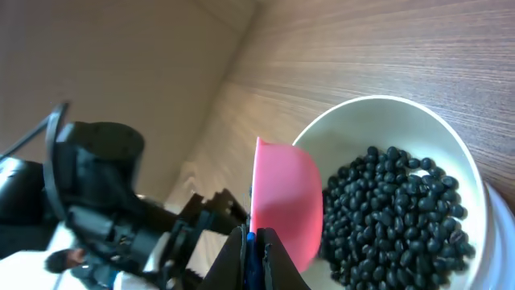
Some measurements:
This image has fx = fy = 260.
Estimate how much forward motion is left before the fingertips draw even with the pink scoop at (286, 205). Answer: 2.2 cm in the pointing direction.
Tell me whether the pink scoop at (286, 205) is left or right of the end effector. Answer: I'm going with right.
